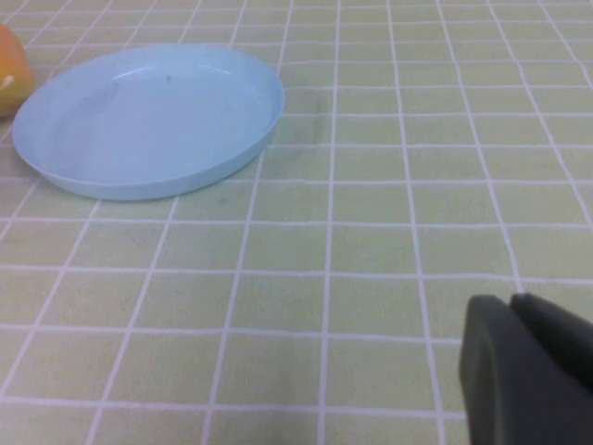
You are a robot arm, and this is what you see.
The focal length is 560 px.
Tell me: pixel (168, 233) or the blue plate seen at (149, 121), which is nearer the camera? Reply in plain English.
The closer one is pixel (168, 233).

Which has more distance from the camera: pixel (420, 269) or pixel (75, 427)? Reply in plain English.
pixel (420, 269)

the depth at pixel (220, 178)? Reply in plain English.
Looks like 37cm.

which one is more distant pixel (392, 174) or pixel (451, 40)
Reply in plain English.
I think pixel (451, 40).

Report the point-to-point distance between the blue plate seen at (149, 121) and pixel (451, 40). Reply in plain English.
About 29cm, straight-line.

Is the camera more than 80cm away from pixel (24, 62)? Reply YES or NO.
NO

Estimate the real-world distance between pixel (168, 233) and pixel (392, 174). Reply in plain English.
Around 15cm.

